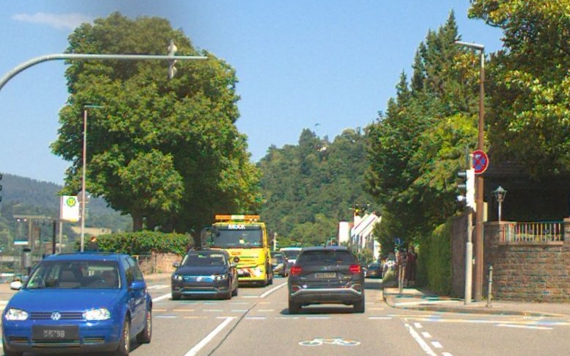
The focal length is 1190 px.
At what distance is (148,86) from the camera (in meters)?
80.9

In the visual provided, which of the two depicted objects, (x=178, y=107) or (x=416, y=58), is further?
(x=178, y=107)

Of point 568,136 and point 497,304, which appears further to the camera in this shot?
point 568,136

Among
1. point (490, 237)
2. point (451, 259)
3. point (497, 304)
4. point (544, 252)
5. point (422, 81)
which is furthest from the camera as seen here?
point (422, 81)

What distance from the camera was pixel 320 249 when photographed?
88.2 feet

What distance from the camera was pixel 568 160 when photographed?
30.0m

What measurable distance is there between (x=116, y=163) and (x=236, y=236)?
106ft

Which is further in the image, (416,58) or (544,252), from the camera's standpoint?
(416,58)

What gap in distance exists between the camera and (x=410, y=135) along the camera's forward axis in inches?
1903

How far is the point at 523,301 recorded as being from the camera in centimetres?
2779

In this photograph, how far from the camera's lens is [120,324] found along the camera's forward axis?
655 inches

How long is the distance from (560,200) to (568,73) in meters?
6.56

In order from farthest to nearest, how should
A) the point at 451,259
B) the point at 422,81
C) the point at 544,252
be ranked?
the point at 422,81 > the point at 451,259 > the point at 544,252

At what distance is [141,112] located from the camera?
79.8 meters

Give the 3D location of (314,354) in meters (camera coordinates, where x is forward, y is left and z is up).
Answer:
(16.36, -0.40, -2.34)

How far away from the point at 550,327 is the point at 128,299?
7927 mm

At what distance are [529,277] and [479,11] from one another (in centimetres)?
832

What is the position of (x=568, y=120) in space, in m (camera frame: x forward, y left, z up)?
(29.41, -7.07, 1.39)

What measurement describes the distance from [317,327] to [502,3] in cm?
1517

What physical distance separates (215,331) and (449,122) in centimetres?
2626

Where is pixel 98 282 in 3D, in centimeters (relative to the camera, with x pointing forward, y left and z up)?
(1728, 268, -145)

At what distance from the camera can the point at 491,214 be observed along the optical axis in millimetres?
35862

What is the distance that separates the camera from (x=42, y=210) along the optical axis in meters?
45.4
